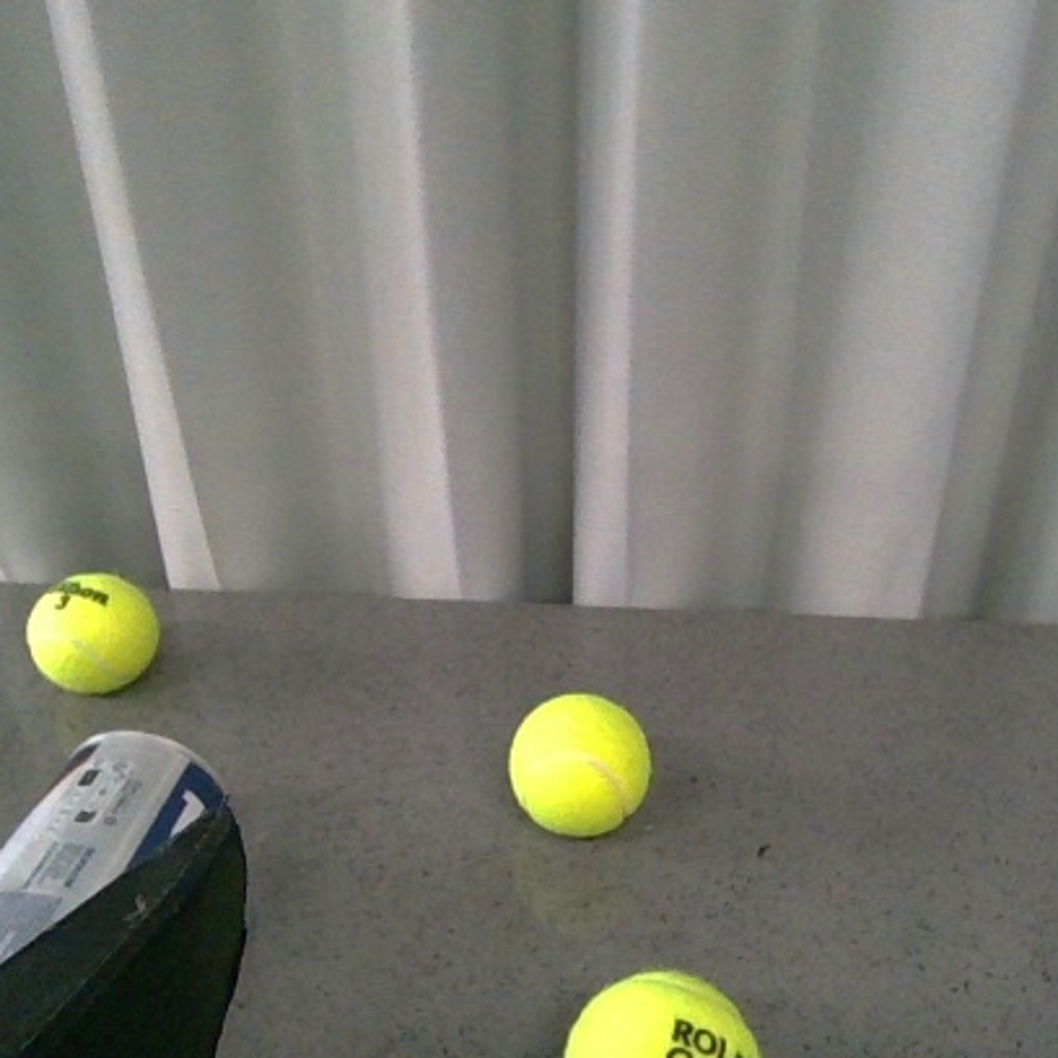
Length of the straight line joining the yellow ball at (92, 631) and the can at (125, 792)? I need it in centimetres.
17.8 cm
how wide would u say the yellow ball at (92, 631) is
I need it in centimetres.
6.9 cm
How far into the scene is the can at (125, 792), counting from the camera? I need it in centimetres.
41.9 cm
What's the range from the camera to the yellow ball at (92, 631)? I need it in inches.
22.2 in
